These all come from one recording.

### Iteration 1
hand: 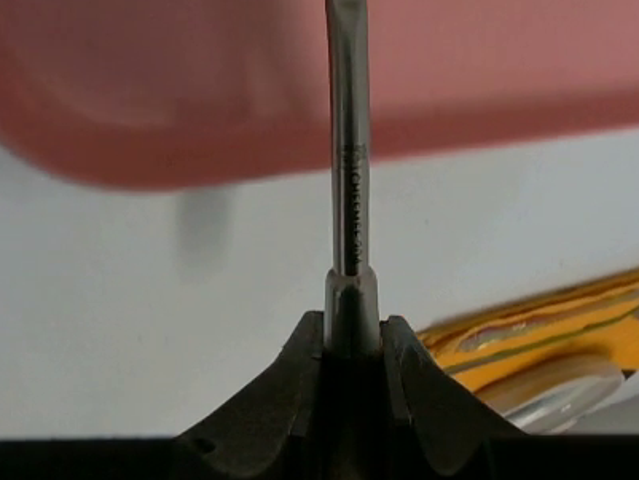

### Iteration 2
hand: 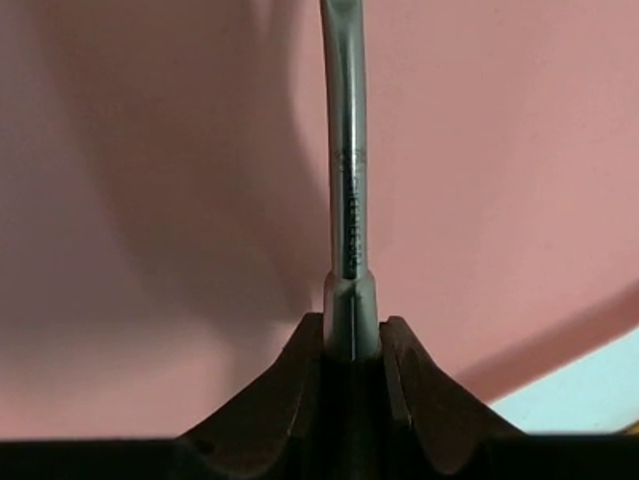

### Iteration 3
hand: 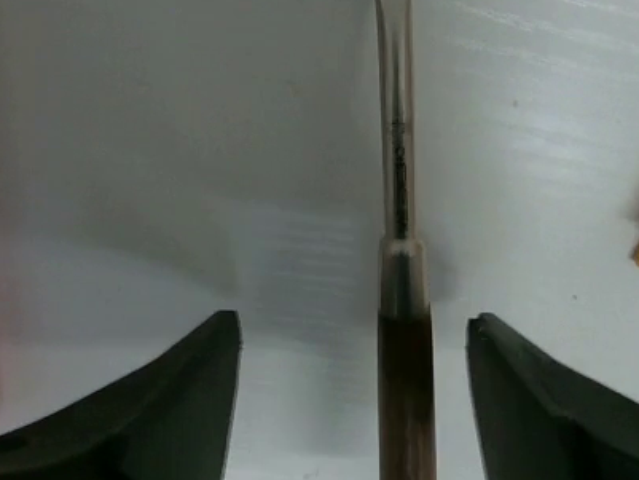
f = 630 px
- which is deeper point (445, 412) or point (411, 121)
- Point (445, 412)
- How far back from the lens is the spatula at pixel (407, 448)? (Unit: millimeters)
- About 135 mm
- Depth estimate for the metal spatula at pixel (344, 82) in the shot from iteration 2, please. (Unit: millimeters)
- About 102 mm
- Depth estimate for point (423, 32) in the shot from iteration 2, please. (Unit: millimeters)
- About 117 mm
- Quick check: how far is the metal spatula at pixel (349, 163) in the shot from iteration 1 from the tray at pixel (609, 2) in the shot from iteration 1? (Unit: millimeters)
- About 96 mm
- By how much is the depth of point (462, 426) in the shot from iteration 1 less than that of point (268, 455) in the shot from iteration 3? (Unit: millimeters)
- 124 mm
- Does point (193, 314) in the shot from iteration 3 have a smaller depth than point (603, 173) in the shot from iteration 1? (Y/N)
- Y
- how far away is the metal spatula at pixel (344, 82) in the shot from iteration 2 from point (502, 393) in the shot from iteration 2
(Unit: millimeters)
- About 144 mm
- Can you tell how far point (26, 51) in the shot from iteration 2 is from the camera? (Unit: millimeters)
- About 94 mm
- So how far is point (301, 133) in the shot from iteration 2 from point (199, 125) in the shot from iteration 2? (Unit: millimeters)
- About 20 mm
